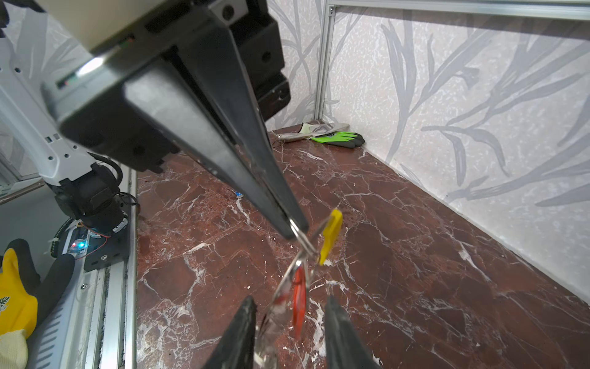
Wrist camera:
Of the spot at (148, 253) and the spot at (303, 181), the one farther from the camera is the spot at (303, 181).
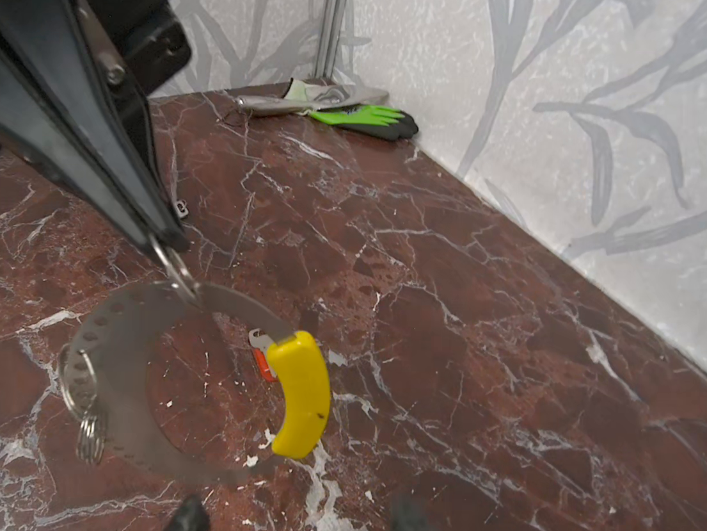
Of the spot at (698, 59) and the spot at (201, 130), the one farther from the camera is the spot at (201, 130).
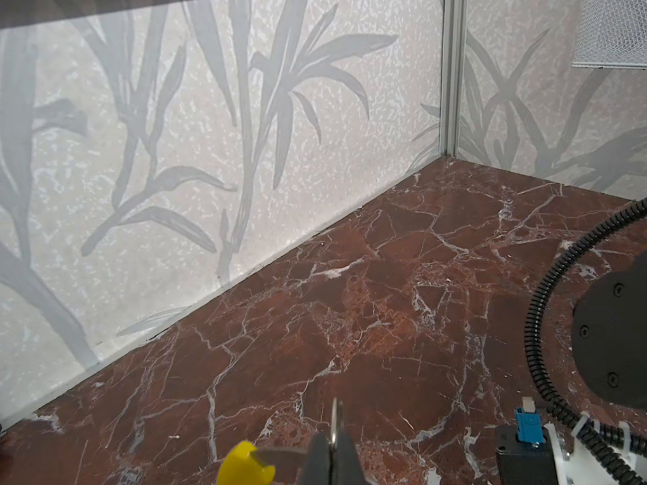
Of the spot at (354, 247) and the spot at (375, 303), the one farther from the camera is the spot at (354, 247).
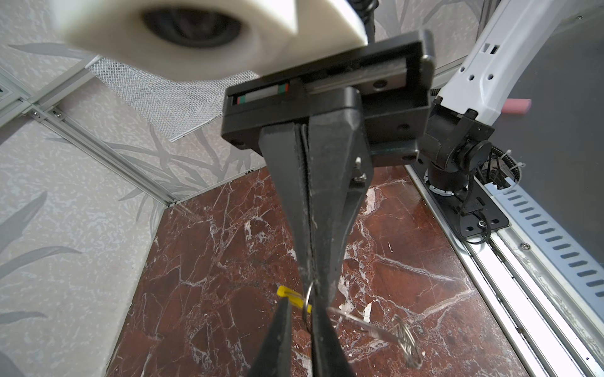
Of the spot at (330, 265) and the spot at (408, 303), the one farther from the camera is the spot at (408, 303).
